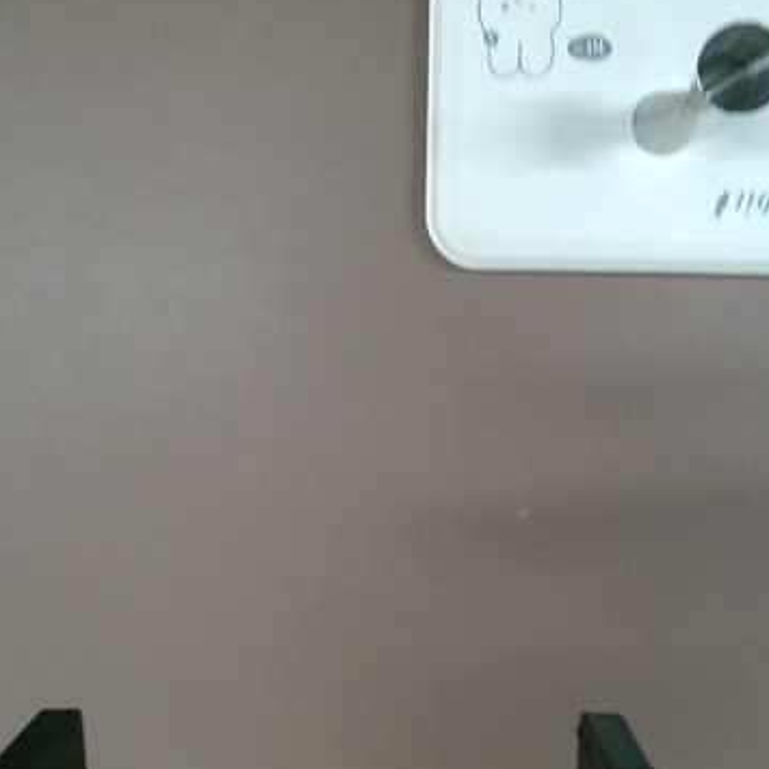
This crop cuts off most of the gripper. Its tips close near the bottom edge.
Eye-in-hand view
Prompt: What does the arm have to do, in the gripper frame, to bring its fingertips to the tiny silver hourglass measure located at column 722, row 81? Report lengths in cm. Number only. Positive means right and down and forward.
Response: [+18.2, -22.4, +28.1]

